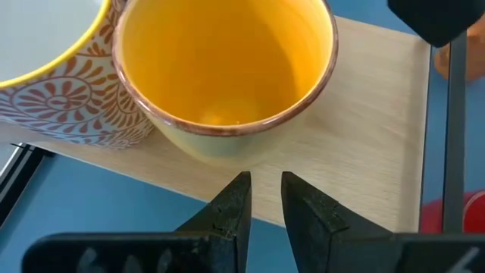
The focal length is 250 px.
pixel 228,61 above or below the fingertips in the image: above
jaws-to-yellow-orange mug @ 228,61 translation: left 2 cm, then up 5 cm, then forward 5 cm
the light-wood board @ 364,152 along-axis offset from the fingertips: 7 cm
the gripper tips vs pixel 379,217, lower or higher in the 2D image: higher
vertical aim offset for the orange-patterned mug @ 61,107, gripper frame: up 3 cm
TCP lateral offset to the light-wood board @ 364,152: right 8 cm
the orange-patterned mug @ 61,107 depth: 10 cm
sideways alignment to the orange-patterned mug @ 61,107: left 9 cm
